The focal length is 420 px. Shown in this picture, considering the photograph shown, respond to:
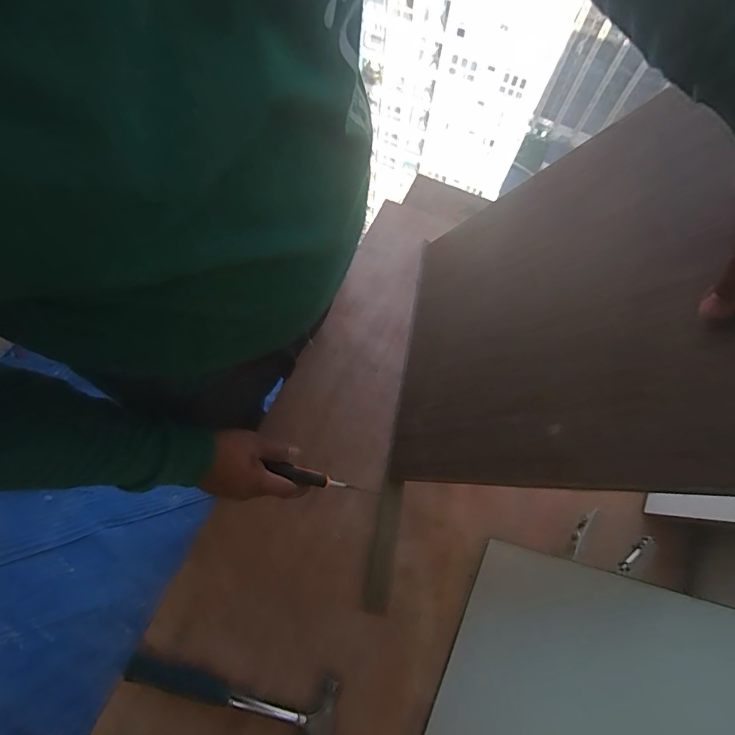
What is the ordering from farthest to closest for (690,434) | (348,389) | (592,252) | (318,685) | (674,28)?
(348,389)
(318,685)
(592,252)
(690,434)
(674,28)

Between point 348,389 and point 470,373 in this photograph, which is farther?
point 348,389

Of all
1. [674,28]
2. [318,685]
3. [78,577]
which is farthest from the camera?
[78,577]

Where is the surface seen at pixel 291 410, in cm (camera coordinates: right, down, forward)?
(-11.2, 6.4, 62.4)

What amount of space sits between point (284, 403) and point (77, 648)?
94.5 cm

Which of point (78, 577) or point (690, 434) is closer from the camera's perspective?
point (690, 434)

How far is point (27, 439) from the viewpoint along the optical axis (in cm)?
30.4

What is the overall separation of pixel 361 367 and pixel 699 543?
0.513 metres

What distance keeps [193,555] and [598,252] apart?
1.951 ft

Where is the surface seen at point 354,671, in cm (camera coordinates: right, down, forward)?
(-1.6, 36.6, 50.7)

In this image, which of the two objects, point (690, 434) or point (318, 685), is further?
point (318, 685)

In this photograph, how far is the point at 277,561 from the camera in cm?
54.8

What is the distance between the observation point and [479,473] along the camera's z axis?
467 mm

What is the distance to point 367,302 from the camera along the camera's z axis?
0.689m

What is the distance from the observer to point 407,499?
1.915 feet

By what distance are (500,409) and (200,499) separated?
945mm

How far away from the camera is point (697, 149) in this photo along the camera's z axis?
34.2 centimetres

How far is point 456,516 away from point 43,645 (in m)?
1.107

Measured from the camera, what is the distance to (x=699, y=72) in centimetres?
26.9

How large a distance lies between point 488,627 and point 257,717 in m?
0.294

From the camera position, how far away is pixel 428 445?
0.551 metres

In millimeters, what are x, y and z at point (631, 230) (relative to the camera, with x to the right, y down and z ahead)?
(251, -131, 401)

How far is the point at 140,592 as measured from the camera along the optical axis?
1060 mm
